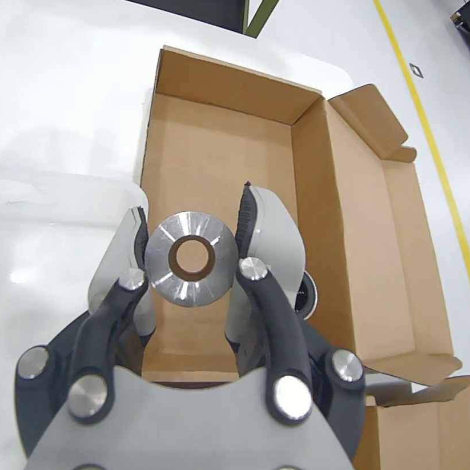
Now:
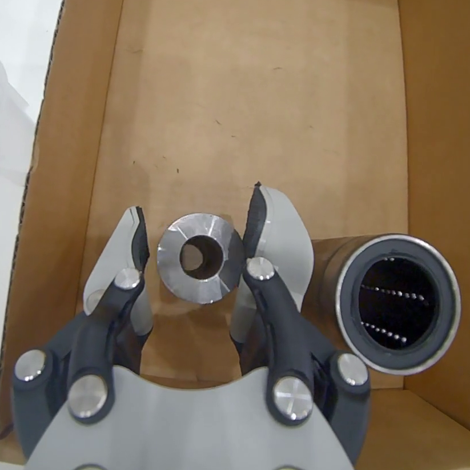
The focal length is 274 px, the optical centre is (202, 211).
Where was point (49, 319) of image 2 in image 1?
hidden
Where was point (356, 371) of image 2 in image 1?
on the gripper
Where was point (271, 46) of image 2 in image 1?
[228, 167]
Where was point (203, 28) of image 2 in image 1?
[192, 155]
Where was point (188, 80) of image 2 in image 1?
[185, 184]
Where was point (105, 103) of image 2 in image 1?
hidden
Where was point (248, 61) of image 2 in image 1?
[217, 174]
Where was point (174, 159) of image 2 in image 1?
hidden
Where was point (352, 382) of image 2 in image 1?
on the gripper
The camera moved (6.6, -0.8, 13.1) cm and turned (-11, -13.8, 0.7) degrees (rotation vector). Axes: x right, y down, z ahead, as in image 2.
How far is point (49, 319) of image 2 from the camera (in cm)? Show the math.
Same point in image 1: hidden, so can't triangulate
Depth by eye: about 12.5 cm
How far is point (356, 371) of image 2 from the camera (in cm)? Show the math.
Same point in image 1: it moves with the camera, so can't triangulate
Depth by eye: about 6.6 cm
